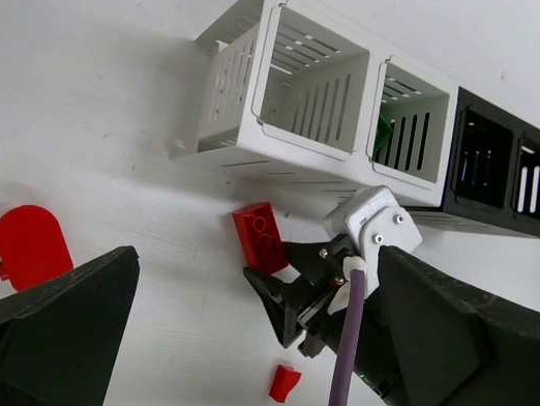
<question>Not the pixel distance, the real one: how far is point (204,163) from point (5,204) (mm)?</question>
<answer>approx. 144 mm</answer>
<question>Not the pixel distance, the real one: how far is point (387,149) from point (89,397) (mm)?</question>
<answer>approx. 325 mm</answer>
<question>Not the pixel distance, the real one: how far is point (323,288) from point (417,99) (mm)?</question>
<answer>approx. 192 mm</answer>
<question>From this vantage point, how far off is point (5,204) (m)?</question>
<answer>approx. 0.283 m</answer>
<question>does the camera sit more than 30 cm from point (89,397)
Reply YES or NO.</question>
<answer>NO</answer>
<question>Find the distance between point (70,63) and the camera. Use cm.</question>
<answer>approx. 30.3 cm</answer>
